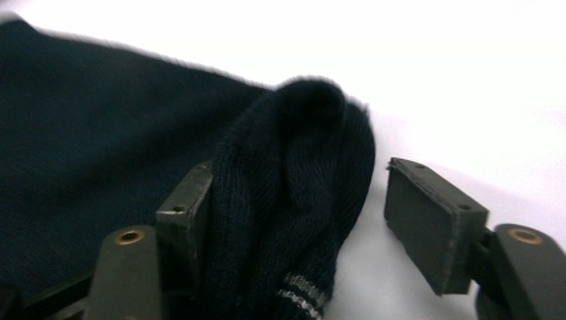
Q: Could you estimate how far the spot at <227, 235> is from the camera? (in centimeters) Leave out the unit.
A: 8
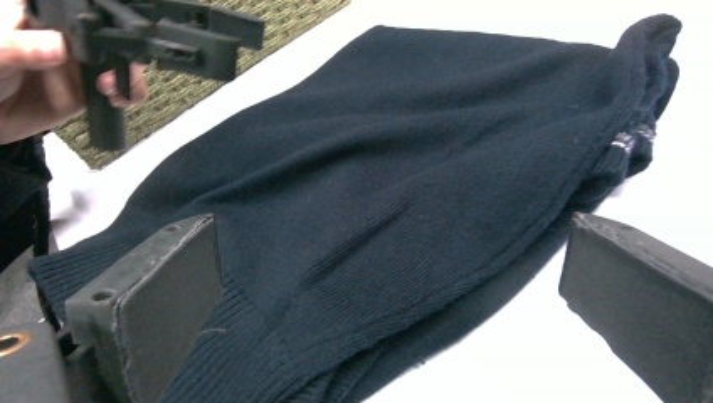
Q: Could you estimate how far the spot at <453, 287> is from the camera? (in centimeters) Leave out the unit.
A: 16
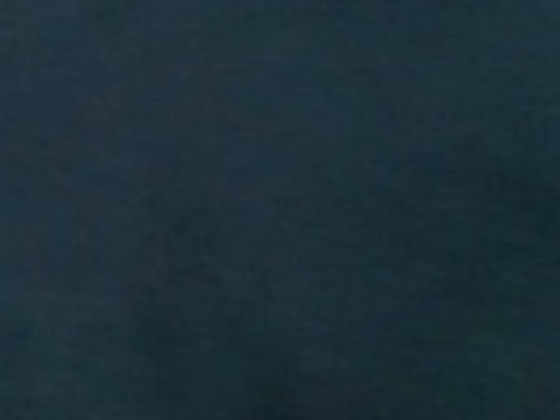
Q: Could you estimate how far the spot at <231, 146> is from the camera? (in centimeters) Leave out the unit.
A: 22
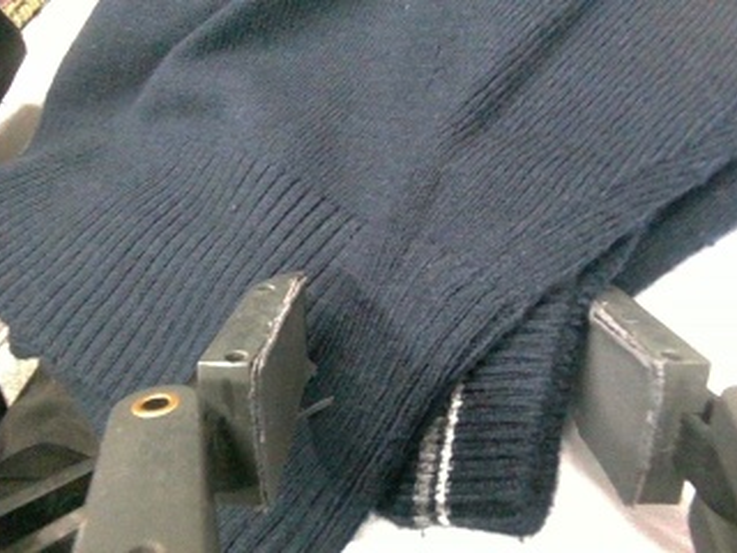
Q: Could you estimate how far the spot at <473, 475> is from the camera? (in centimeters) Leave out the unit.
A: 8
